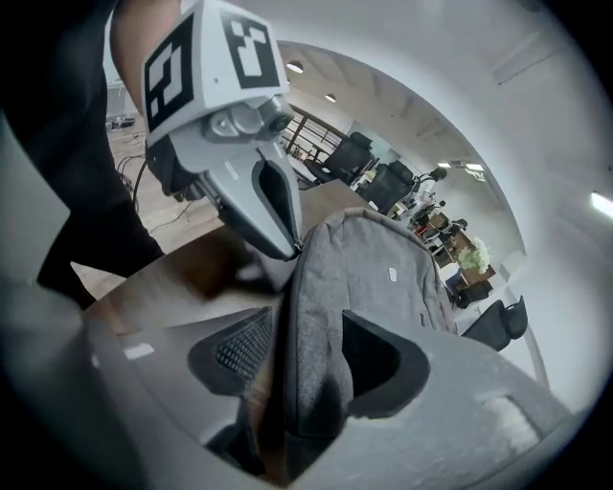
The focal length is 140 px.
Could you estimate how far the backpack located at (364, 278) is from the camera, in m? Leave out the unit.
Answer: 0.186
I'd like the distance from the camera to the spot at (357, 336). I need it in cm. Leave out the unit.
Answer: 6.0
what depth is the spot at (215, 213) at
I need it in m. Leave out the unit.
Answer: 1.020
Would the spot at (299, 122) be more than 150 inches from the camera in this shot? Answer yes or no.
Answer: no
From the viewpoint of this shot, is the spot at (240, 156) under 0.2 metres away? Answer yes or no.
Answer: yes
